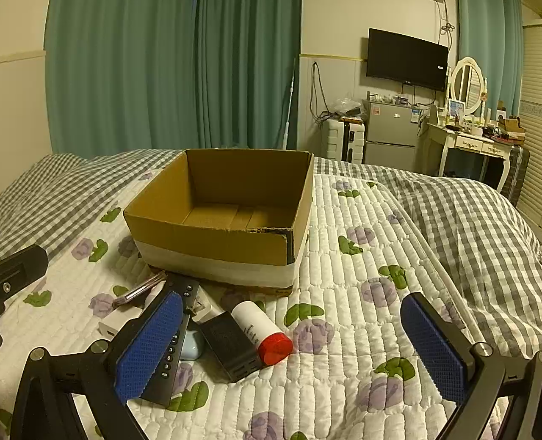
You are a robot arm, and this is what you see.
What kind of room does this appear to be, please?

A bedroom

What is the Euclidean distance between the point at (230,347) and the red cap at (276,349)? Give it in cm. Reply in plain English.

That's roughly 4.5 cm.

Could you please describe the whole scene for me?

An open, empty-looking cardboard box sits on a bed, with a remote control, a white bottle with a red end, a dark boxy object and a few other small items in front of it. Gripper jaws with blue pads reach in from the bottom of the view. Behind the bed are green curtains, a wall-mounted television, a small fridge and a white dressing table with a mirror.

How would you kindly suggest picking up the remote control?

Grip it gently across its narrow sides, taking care not to press the buttons or disturb the items touching it.

